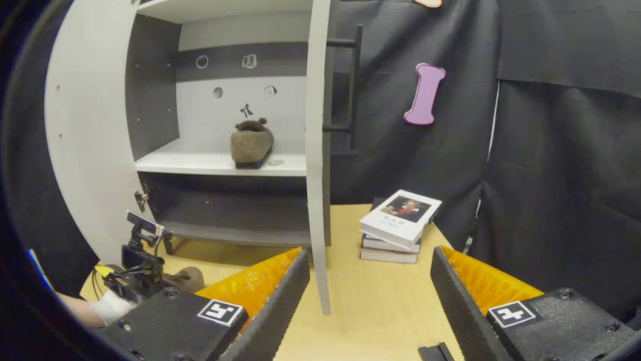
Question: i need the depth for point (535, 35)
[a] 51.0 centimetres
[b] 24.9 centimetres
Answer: a

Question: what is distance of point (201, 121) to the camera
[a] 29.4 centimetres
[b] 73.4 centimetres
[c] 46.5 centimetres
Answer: b

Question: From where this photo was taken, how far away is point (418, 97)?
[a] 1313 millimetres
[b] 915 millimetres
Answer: b

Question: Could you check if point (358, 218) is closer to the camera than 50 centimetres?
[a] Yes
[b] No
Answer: b

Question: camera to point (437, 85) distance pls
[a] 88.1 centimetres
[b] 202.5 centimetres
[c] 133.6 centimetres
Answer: a

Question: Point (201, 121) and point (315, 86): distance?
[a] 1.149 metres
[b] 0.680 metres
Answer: b

